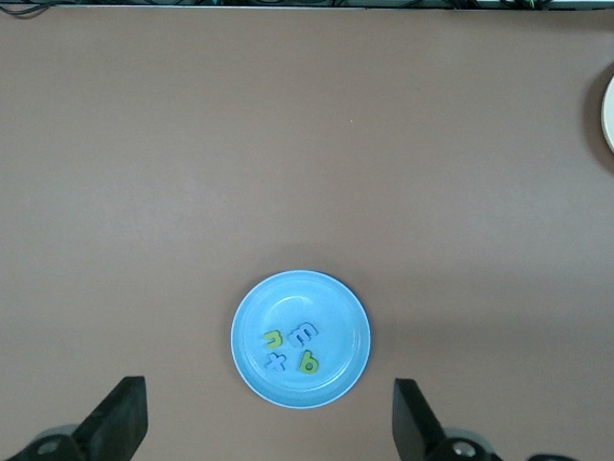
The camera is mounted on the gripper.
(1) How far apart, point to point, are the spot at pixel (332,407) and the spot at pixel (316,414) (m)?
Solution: 0.026 m.
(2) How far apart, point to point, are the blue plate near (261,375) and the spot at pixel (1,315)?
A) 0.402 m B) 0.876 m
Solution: A) 0.402 m
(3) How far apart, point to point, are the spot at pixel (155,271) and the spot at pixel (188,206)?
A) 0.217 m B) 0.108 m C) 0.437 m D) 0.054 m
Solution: B) 0.108 m
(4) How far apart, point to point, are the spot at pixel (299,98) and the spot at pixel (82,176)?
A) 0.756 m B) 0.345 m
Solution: B) 0.345 m
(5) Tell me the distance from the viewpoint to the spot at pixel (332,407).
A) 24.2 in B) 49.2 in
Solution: A) 24.2 in
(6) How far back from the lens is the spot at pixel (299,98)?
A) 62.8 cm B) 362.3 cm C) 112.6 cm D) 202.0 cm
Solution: A) 62.8 cm
